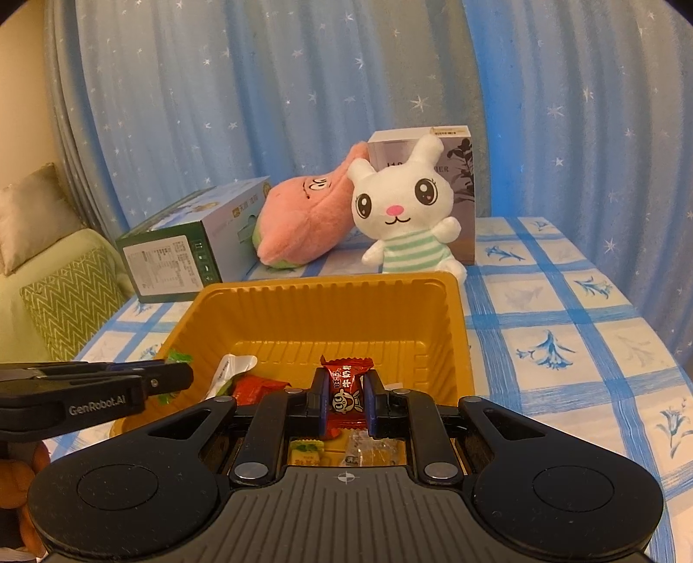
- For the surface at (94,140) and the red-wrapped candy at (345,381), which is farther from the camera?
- the surface at (94,140)
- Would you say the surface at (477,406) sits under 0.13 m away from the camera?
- yes
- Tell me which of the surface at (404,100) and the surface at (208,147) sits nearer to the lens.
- the surface at (404,100)
